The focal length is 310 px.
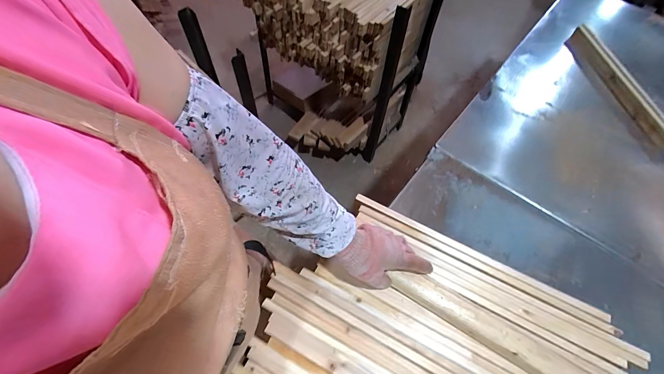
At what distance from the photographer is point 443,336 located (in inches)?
19.62

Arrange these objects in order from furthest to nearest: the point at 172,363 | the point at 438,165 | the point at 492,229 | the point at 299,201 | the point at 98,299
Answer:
the point at 438,165 → the point at 492,229 → the point at 299,201 → the point at 172,363 → the point at 98,299

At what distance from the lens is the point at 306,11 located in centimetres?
99.6

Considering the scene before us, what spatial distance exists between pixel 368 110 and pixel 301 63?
359 millimetres

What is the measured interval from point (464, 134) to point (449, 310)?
1.477 feet

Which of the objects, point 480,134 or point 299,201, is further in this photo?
point 480,134

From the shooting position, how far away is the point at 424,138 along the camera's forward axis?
1594 millimetres

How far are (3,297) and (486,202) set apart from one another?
70.5cm

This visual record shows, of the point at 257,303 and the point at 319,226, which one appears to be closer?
the point at 319,226

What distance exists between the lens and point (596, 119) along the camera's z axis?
81.6 centimetres

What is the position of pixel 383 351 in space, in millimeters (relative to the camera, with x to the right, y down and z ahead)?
(81, 261, 488)

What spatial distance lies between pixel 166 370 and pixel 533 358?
19.71 inches

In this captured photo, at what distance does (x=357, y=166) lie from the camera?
1532mm

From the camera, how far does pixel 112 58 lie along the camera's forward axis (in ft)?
0.582

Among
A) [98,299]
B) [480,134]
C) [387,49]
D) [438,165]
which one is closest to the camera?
[98,299]

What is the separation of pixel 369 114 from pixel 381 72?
1.047ft

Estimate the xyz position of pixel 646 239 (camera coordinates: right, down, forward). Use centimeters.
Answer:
(66.6, 11.2, 65.0)

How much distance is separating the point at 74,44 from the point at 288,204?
10.85 inches

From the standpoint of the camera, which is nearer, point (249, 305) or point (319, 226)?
point (319, 226)

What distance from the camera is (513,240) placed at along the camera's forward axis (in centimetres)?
62.0

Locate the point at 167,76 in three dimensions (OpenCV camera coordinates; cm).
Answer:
(-12.9, -8.7, 24.1)

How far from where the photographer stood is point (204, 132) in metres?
0.276

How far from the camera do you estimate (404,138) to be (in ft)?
5.286
